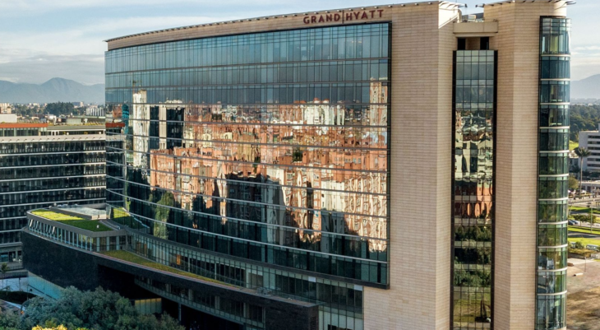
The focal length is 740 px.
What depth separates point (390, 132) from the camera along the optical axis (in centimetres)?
6981

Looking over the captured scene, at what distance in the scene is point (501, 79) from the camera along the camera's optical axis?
6744cm

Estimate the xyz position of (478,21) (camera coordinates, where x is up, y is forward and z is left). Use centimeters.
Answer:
(1307, 6781, -1634)

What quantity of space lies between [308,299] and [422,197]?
689 inches

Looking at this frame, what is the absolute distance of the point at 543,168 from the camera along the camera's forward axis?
6738 centimetres

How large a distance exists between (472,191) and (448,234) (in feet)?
15.1

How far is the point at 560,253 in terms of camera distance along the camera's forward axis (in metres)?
68.9

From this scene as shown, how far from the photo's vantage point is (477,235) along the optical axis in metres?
70.0

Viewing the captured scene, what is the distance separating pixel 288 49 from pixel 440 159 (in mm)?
20375

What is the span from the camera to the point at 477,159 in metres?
69.0

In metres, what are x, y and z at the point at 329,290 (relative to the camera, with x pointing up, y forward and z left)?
(-12.82, 75.62, -2.97)

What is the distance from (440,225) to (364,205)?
7.85m

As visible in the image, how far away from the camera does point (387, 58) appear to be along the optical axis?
69000 mm

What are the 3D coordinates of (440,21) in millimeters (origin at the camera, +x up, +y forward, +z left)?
(12737, 66062, -12481)

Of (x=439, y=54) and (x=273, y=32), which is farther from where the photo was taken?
(x=273, y=32)

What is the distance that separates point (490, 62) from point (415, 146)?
33.3ft

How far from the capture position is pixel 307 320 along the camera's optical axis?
74000mm

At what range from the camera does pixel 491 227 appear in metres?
69.7

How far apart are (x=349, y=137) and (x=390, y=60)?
8710 millimetres
